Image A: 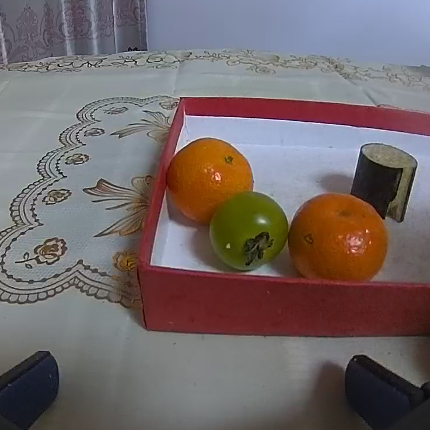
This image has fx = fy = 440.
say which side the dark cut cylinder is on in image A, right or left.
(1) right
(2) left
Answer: 1
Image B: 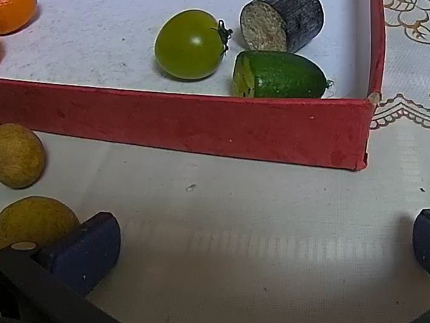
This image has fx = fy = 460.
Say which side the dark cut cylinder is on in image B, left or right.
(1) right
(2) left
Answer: 1
